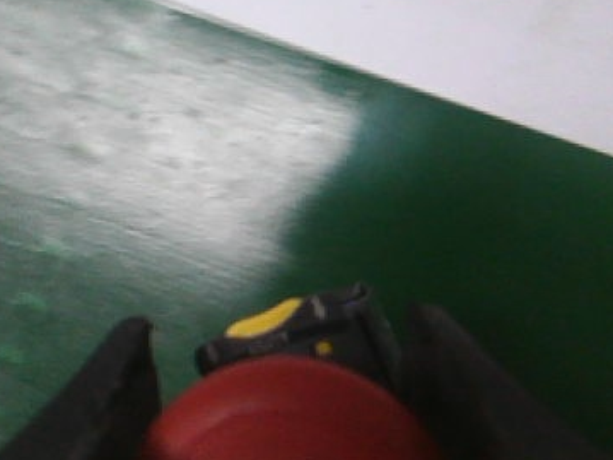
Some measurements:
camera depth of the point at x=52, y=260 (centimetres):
23.0
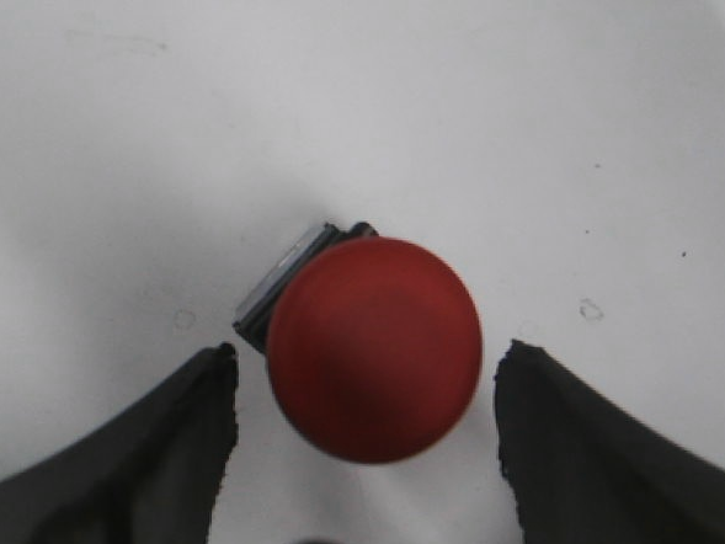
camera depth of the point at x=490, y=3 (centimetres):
18.7
